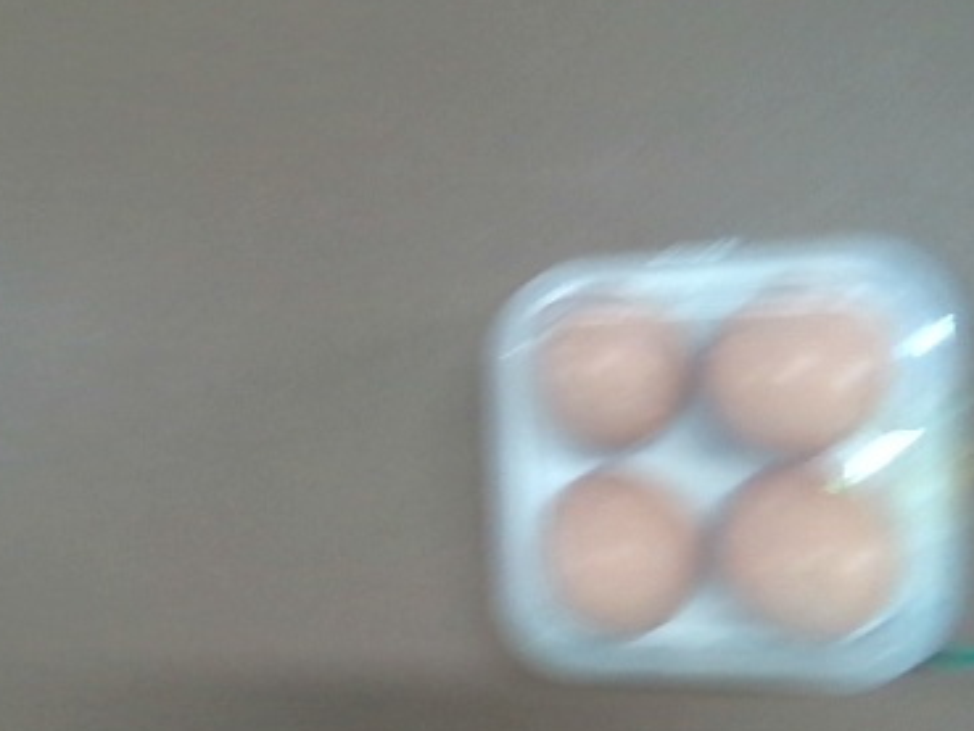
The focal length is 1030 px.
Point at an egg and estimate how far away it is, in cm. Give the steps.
Position in the image: (618, 537)
Endpoints: (620, 473), (620, 632)
Span in the image = 632 - 473 = 159 px
Physical span: about 3.8 cm
Distance from the camera = focal length * physical span / span in the image = 1030 * 3.8 / 159 = 24.6 cm
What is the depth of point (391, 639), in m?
0.307
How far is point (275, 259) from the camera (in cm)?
32.3
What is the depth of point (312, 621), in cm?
31.4
